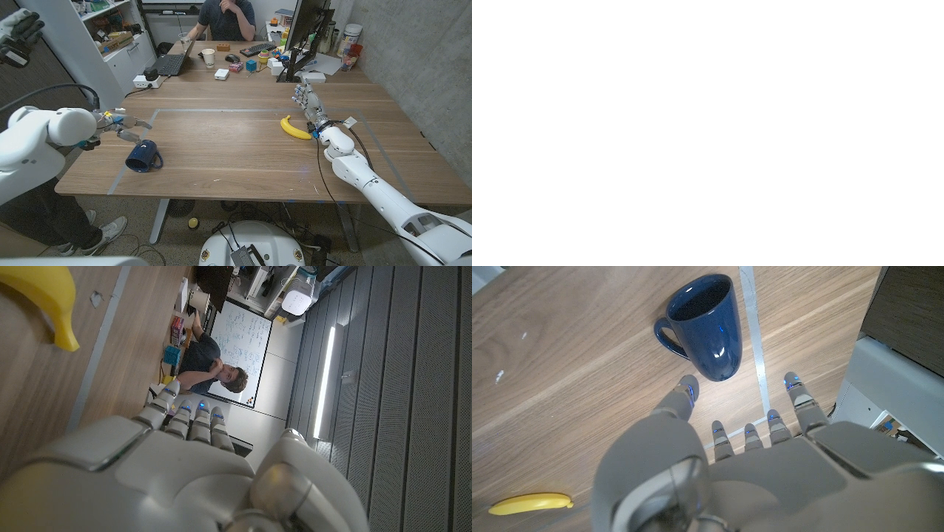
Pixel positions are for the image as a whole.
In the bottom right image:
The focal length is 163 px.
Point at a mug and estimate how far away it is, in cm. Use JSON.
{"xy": [708, 326], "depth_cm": 17.9}
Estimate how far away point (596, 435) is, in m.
0.361
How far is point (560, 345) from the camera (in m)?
0.228
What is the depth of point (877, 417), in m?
1.327
